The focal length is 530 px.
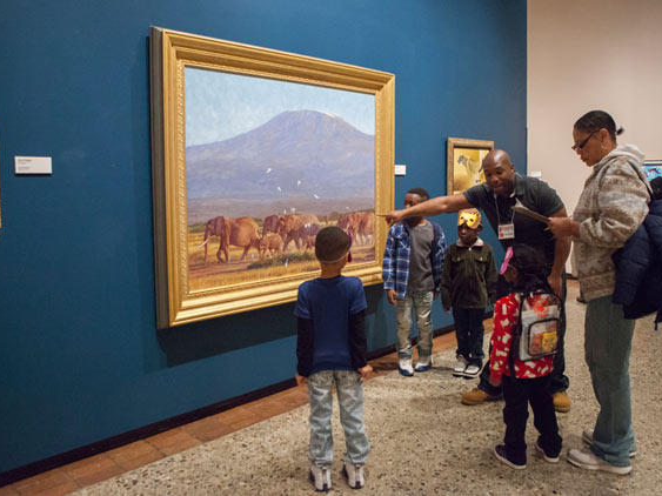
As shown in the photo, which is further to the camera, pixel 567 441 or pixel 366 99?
pixel 366 99

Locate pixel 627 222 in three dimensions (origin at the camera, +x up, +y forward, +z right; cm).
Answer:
(12, 252, 144)

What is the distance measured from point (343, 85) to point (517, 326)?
2.64m

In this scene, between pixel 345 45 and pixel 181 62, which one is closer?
pixel 181 62

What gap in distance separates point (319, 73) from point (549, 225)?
238 cm

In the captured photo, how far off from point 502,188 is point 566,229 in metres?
0.51

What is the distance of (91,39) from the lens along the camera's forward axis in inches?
126

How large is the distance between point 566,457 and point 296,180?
2.70 meters

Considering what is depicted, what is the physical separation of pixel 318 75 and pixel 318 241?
2.10m

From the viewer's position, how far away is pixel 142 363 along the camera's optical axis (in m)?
3.53

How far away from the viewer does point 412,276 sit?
15.0ft

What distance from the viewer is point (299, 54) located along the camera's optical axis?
4.18m

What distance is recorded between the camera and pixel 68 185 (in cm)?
318

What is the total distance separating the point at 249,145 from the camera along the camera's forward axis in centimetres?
395

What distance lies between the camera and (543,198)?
3.15 m

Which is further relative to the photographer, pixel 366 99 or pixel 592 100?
pixel 592 100

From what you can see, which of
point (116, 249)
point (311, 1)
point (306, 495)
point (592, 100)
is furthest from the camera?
point (592, 100)

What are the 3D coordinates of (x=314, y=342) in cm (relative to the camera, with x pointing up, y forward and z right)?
(-48, 274, -8)

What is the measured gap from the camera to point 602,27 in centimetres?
875

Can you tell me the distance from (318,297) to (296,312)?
0.43ft

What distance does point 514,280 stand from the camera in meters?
2.89

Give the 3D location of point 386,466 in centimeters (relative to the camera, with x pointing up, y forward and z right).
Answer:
(-125, 305, 32)

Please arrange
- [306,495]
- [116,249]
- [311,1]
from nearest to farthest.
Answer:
[306,495]
[116,249]
[311,1]
